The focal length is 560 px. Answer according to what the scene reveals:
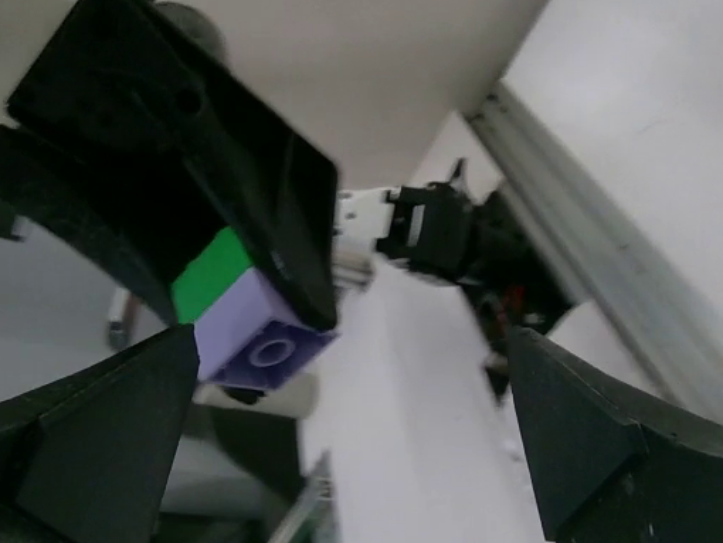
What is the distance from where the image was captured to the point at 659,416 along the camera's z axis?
8.5 centimetres

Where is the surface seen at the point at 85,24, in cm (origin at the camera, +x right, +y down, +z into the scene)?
(-8.3, -7.4, 16.7)

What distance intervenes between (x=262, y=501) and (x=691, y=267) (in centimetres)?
265.6

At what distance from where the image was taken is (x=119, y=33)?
168 millimetres

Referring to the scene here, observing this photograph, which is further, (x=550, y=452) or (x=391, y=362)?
(x=391, y=362)

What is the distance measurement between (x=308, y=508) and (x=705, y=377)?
0.624m

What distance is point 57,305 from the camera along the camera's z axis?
2661 mm

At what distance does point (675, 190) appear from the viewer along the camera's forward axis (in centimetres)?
42.2

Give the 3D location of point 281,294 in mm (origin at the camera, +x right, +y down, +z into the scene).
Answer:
(-23, 7, 163)

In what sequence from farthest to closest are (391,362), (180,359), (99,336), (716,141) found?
(99,336)
(391,362)
(716,141)
(180,359)

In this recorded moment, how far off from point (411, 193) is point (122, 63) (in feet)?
1.152

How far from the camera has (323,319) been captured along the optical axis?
0.164 m

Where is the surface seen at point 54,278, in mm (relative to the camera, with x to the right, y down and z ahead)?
(-1433, 33, 2610)

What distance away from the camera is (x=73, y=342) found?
2749 millimetres

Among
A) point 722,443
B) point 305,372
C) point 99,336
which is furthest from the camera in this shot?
point 99,336

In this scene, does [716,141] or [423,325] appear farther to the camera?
[423,325]

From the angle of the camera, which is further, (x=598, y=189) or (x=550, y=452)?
(x=598, y=189)

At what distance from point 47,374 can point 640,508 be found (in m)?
3.006

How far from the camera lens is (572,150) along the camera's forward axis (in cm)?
54.4

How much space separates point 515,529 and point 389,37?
572 mm

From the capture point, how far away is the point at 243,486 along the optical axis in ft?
8.777

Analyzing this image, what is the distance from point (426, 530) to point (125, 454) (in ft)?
1.837

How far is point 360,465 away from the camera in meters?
0.773
